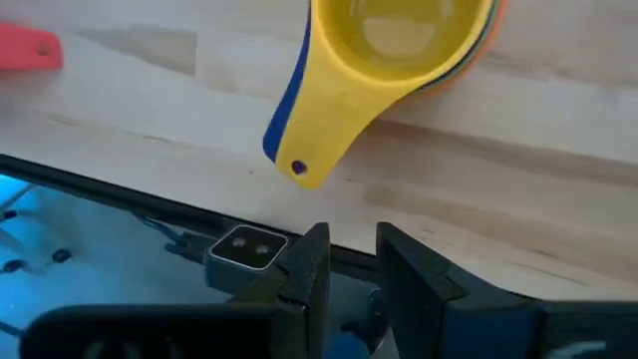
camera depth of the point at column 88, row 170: 29 cm
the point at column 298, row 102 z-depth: 16 cm
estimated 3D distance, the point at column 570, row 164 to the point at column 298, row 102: 16 cm
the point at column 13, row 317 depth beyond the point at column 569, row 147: 150 cm
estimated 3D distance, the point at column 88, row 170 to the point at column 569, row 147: 37 cm
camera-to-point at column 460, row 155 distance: 20 cm
